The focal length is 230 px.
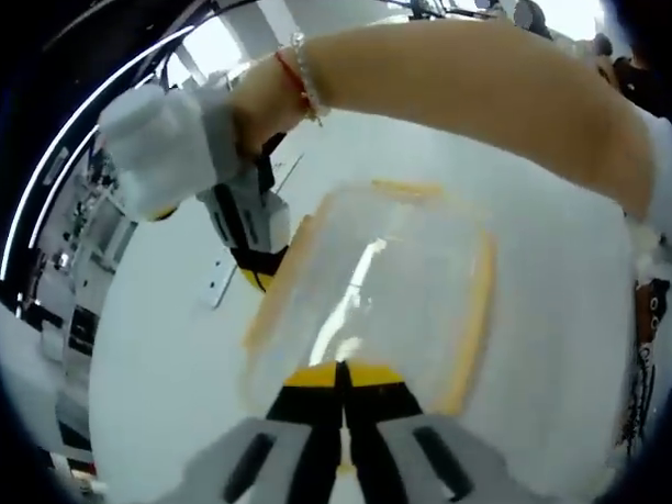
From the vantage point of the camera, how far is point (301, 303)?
240mm

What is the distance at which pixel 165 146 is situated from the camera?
0.241 ft

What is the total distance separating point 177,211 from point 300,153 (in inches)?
13.74

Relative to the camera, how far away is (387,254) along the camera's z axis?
236 mm

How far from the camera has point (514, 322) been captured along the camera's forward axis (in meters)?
0.157

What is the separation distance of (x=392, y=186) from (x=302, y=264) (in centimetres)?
14.7

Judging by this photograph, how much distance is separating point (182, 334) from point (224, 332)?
0.320 ft

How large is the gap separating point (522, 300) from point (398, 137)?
0.949 ft

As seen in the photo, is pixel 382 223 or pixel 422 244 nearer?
pixel 422 244

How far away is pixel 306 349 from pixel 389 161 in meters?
0.262

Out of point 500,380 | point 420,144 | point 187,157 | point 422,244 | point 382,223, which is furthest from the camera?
point 420,144

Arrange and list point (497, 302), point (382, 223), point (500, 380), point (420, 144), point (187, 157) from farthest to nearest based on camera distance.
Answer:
point (420, 144) → point (382, 223) → point (497, 302) → point (500, 380) → point (187, 157)

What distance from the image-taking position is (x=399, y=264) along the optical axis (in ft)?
0.741

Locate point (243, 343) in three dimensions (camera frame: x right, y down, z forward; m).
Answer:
(-0.108, 0.105, 0.239)

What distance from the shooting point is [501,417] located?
12.0 cm

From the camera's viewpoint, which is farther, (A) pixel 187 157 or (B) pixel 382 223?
(B) pixel 382 223

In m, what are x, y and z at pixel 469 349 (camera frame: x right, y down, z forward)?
(0.115, 0.084, 0.163)

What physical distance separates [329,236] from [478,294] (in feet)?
0.571

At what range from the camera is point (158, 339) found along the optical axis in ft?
0.956

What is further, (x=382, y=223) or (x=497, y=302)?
(x=382, y=223)

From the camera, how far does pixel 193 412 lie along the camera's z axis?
8.28 inches

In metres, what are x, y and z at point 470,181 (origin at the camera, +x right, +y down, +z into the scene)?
(0.167, -0.088, 0.244)

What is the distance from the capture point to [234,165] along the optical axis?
109 millimetres
